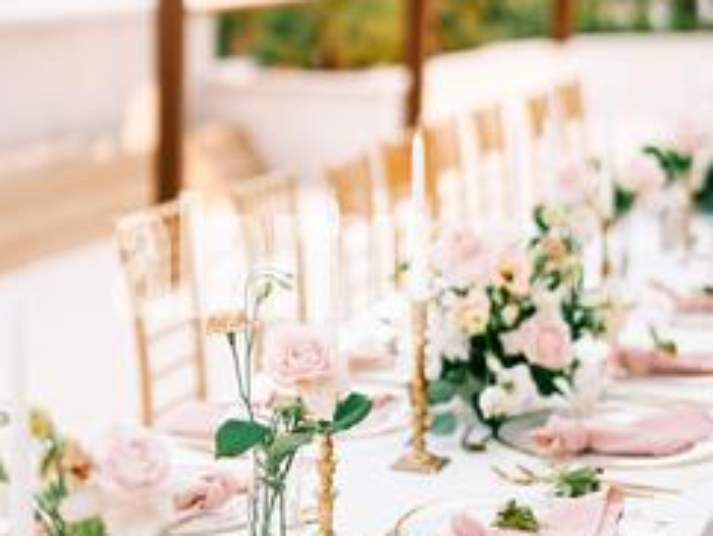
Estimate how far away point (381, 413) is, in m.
2.997
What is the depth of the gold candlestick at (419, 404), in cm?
272.1
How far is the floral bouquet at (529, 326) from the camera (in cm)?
281.4
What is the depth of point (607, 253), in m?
3.877
